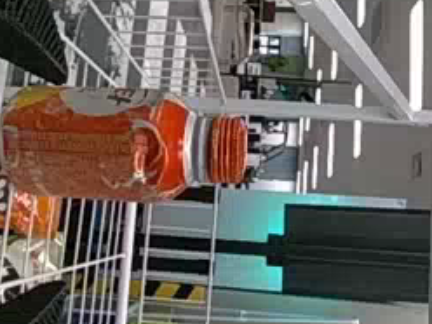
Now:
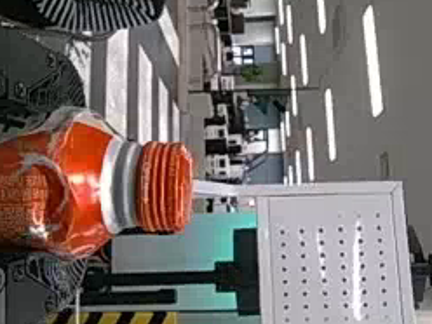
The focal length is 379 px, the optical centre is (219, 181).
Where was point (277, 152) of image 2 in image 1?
[294, 146]
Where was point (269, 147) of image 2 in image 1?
[287, 139]
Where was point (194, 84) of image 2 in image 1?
[221, 66]
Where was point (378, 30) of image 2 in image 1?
[427, 27]
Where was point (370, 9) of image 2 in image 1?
[419, 5]
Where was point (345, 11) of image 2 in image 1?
[388, 5]
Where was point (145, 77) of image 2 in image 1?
[179, 52]
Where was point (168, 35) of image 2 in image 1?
[203, 11]
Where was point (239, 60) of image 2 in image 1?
[265, 49]
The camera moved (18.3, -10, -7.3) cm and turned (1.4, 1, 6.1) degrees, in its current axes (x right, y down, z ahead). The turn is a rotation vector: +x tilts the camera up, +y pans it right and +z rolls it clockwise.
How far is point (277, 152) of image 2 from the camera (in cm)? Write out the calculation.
Match in image 1: (294, 146)
Lens distortion: small
Without the rotation = (294, 146) rotated by (-1.4, -1, -6.1) degrees = (283, 148)
Parallax in x = 283 - 277 = 6 px, too small to triangulate
Depth ≈ 837.2 cm
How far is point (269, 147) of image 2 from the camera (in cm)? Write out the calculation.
Match in image 1: (287, 139)
Lens distortion: small
Without the rotation = (287, 139) rotated by (-1.4, -1, -6.1) degrees = (276, 142)
Parallax in x = 276 - 269 = 7 px, too small to triangulate
Depth ≈ 841.6 cm
